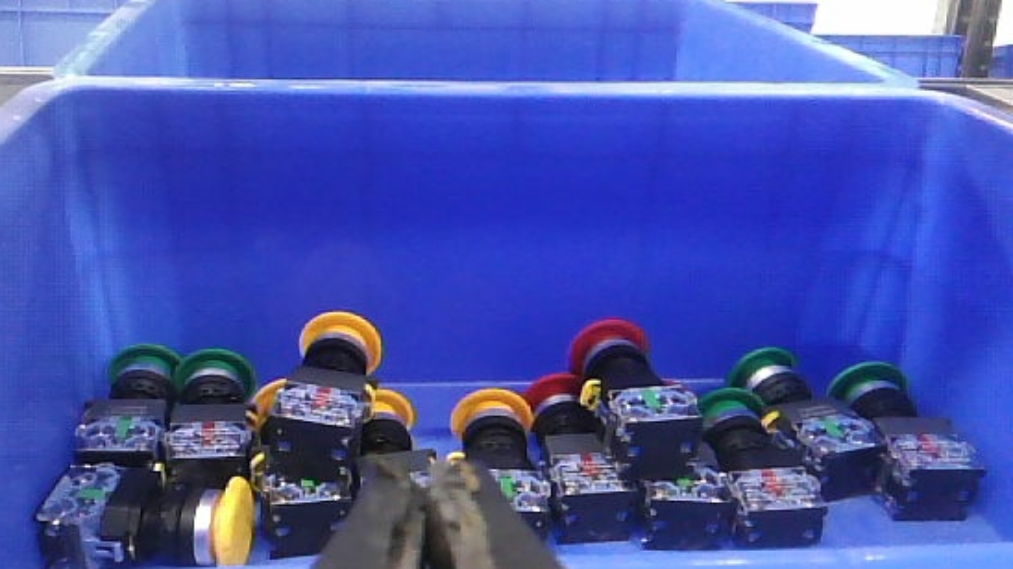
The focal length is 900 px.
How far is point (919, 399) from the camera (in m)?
0.44
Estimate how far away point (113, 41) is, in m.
0.50
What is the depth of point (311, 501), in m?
0.36
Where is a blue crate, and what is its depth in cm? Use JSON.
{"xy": [185, 30], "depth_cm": 69.0}
